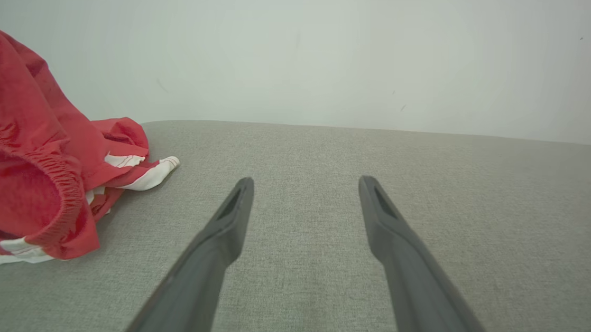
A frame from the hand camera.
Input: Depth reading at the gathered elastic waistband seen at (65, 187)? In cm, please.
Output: 18.6 cm
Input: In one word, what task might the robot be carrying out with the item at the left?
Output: Folding
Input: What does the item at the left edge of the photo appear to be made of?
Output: Fabric
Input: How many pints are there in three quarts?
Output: Six pints
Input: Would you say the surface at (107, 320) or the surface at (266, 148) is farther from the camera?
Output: the surface at (266, 148)
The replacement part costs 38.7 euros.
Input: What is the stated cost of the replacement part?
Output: 38.7 euros
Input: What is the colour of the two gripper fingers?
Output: Grey
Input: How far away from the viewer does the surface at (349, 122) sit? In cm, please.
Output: 65.6 cm
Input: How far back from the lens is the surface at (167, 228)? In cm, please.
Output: 24.6 cm
